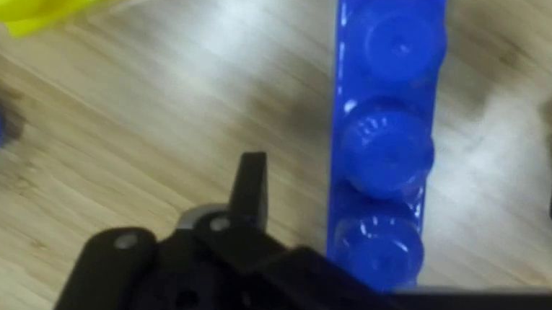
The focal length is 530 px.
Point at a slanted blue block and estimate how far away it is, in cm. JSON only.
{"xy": [390, 49], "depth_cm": 14.0}
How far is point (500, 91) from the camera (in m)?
0.200
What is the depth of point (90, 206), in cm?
21.9
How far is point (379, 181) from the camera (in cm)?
14.8
